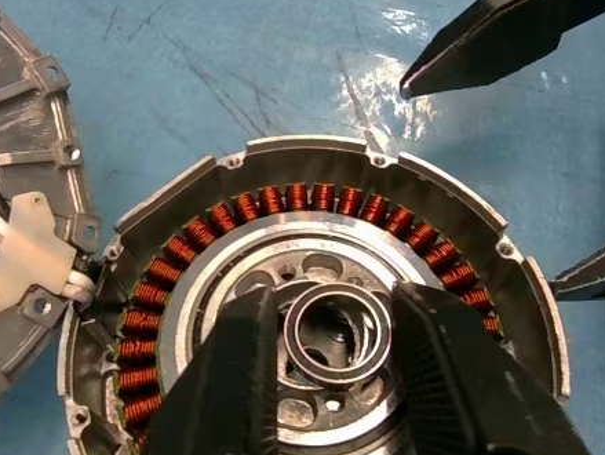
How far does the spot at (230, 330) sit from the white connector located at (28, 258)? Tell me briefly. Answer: I'd say 47 mm.
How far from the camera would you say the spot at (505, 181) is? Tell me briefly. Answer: Its depth is about 170 mm.
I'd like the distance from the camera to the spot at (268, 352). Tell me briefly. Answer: Its depth is about 84 mm.
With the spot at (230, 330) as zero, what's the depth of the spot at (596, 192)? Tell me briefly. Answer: About 87 mm.
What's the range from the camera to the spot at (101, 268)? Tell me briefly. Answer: It's roughly 111 mm from the lens.
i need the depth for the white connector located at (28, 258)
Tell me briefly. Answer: It's about 102 mm away.
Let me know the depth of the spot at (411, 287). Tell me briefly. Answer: Estimated at 101 mm.
